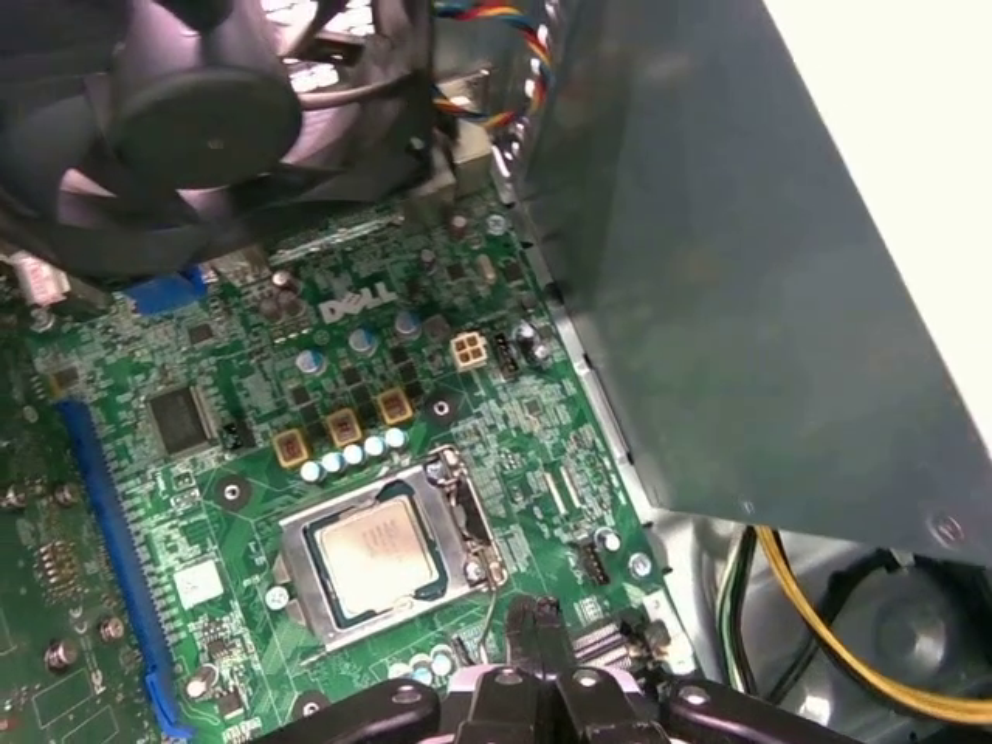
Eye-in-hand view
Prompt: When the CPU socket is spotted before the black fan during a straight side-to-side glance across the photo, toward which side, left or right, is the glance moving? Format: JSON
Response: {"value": "left"}

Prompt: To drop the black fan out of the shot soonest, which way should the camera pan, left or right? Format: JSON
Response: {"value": "right"}

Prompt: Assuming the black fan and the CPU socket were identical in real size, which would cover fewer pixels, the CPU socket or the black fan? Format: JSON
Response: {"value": "the CPU socket"}

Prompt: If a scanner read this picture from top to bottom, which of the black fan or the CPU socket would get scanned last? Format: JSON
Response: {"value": "the CPU socket"}

